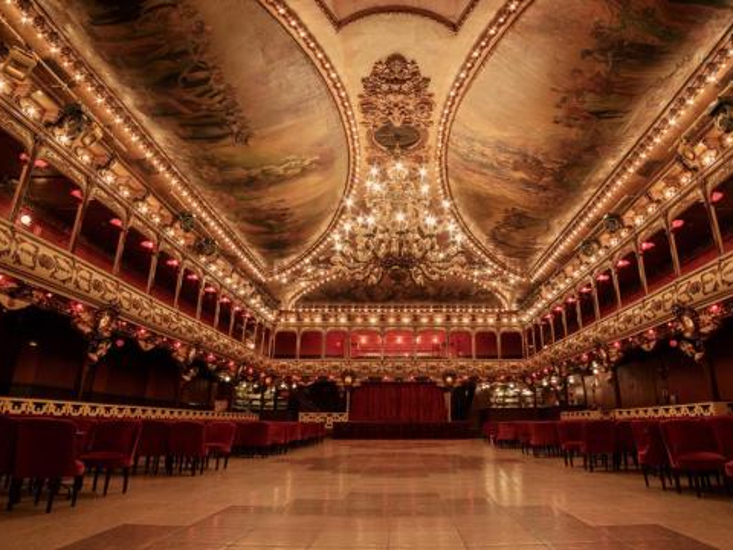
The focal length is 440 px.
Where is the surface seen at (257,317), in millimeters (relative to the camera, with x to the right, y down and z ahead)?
(-5530, 2156, 23135)

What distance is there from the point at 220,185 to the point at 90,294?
600cm

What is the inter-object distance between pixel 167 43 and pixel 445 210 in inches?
452

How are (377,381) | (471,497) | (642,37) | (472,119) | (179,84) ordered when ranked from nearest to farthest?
(471,497) < (642,37) < (179,84) < (472,119) < (377,381)

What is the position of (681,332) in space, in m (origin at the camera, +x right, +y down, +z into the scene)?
(7.33, 1.33, 9.66)

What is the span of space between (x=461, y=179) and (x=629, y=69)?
777 cm

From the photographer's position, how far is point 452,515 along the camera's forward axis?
3.86 m

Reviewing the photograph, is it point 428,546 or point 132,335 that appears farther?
point 132,335

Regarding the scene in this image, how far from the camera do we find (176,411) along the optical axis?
1460 centimetres

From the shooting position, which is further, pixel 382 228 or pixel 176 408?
pixel 176 408

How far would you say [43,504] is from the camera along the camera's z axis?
15.6 feet

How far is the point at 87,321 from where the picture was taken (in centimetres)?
1021

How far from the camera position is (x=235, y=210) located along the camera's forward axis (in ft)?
54.7

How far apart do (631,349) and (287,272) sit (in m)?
15.7

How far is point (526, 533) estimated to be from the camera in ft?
10.5

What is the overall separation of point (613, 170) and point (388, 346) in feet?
53.5

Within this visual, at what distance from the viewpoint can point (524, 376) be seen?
74.7ft

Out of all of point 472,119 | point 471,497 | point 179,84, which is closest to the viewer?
point 471,497

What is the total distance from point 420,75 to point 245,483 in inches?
485

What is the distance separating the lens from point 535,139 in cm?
1308

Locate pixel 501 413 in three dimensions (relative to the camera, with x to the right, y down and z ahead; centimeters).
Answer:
(665, 675, 2104)

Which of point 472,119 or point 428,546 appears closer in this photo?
point 428,546

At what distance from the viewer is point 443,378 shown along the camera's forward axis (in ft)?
77.2
